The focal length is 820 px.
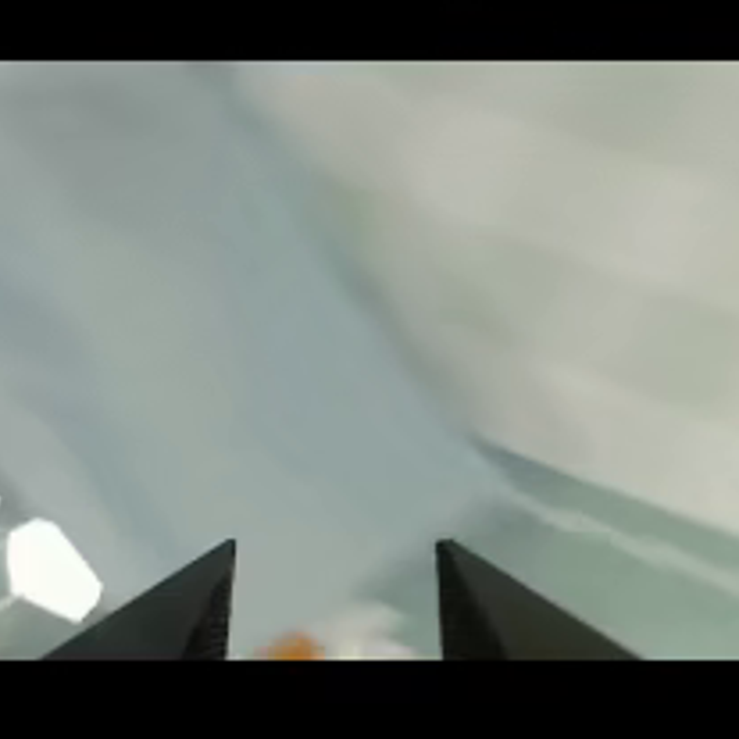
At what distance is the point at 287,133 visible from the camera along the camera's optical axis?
1.115ft

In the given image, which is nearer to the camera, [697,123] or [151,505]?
[697,123]

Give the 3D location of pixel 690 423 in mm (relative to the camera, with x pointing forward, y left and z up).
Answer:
(319, -122, -21)

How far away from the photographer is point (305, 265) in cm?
35.0

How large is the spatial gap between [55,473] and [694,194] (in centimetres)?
32.1

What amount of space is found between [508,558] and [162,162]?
0.229 metres

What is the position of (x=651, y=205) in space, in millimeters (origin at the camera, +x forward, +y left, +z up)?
(303, -101, 59)

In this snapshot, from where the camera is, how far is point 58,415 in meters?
0.405

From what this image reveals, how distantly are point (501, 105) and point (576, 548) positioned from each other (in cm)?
17.9

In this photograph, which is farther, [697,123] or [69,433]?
[69,433]

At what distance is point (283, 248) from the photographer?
0.351 m

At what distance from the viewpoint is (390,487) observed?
0.361m

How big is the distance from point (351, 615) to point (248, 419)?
0.104 metres

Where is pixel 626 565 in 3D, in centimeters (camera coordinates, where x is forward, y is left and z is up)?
(33.7, -10.5, -8.0)

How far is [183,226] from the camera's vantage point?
36.4 centimetres

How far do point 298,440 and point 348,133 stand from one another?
0.440 feet

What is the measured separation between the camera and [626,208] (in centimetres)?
30.6

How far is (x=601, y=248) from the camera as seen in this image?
1.026ft

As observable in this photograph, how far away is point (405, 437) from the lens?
354 millimetres

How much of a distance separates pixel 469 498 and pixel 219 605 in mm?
196
